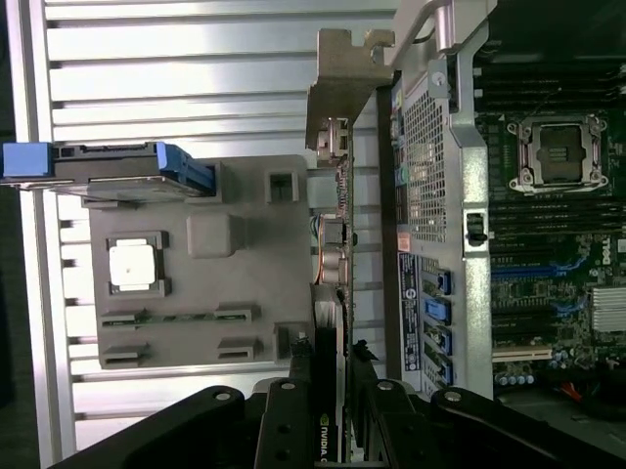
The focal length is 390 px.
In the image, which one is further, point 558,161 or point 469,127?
point 558,161

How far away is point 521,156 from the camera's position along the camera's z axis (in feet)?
1.240

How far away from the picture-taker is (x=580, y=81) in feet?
1.242

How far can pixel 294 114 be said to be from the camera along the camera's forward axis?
393 millimetres

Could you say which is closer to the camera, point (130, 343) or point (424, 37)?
point (424, 37)

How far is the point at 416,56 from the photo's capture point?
11.54 inches

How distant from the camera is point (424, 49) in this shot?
0.911 ft

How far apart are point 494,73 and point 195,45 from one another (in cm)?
30.0

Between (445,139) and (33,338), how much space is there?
43.5 cm

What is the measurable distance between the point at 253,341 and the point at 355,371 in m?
0.270

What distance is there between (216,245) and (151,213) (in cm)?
16.9

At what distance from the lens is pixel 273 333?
360 mm

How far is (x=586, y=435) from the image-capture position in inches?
12.29

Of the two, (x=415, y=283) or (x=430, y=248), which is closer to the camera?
(x=430, y=248)

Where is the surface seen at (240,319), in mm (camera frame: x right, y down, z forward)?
(-69, 77, 368)

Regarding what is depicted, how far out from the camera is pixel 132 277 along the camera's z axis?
14.56 inches

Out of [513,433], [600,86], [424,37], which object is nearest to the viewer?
[513,433]

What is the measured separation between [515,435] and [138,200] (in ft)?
1.181

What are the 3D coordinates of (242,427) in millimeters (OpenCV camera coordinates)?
(-18, 48, 96)

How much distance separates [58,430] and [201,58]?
16.35 inches

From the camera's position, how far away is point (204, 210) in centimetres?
38.4

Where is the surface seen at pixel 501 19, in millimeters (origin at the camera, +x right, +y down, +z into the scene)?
(142, -165, 285)

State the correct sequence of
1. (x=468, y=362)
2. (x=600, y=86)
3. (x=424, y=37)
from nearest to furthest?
(x=468, y=362)
(x=424, y=37)
(x=600, y=86)
